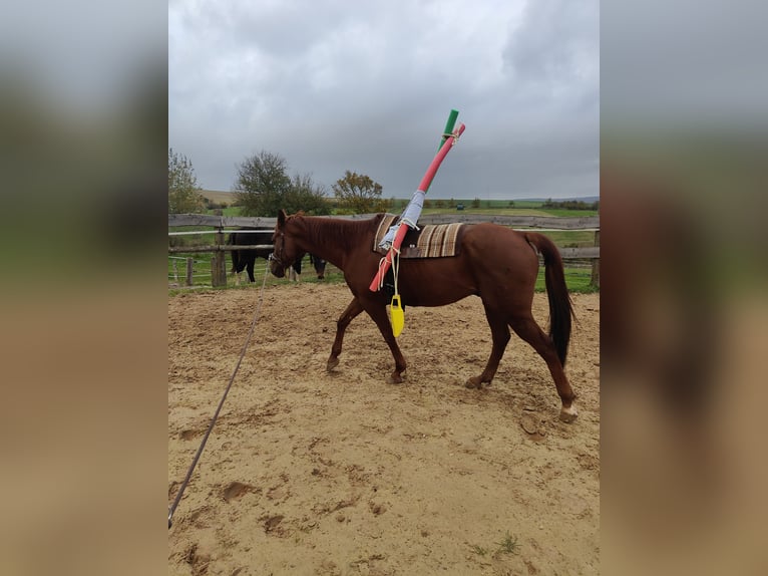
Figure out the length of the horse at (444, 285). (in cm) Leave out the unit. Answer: 236
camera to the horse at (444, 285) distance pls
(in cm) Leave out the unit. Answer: 336
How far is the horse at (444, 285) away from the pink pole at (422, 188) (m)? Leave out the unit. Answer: 0.77
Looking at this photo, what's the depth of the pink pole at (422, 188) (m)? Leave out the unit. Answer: 3.31
